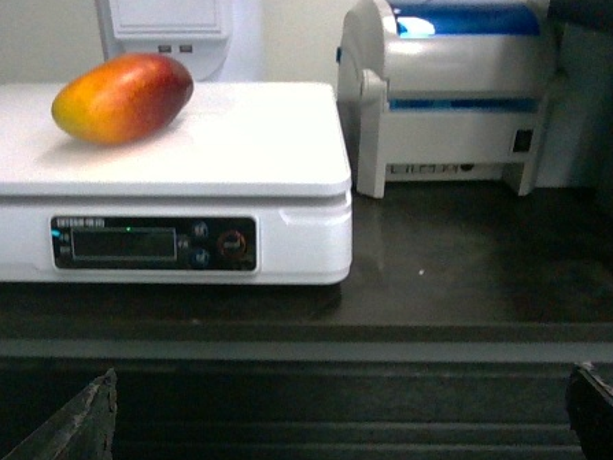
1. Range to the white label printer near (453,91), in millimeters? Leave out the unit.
504
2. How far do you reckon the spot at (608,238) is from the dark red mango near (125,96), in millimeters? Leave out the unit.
405
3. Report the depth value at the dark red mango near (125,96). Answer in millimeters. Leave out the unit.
382
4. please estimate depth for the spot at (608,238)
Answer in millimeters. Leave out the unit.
479
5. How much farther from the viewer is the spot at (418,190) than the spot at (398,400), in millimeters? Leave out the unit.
176
